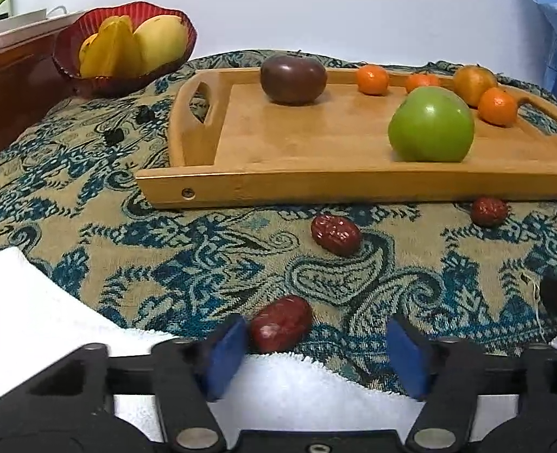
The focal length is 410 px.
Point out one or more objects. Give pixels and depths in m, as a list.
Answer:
- green apple (430,126): 0.239 m
- red bowl (125,44): 0.451 m
- wooden tray (375,190): 0.245 m
- dark brown fruit (293,79): 0.359 m

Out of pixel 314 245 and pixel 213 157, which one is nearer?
pixel 314 245

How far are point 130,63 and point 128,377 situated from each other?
483 mm

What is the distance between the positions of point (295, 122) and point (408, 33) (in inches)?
21.12

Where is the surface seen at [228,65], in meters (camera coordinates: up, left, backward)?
(0.217, 0.072, -0.520)

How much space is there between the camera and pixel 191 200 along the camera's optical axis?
24.3 centimetres

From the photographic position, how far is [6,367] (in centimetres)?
14.5

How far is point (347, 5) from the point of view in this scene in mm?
689

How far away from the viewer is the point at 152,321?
186 mm

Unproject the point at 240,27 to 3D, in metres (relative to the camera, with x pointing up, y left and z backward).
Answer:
(0.379, 0.079, -0.711)

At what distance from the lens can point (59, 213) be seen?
10.03 inches

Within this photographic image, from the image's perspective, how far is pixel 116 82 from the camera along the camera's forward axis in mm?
479

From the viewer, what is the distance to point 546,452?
47mm

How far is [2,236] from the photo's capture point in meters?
0.239

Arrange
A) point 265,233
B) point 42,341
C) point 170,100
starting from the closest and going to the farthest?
point 42,341
point 265,233
point 170,100

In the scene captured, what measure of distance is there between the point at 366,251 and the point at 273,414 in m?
0.115

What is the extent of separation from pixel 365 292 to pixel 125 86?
1.425 ft

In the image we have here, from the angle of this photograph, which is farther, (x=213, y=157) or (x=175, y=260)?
(x=213, y=157)
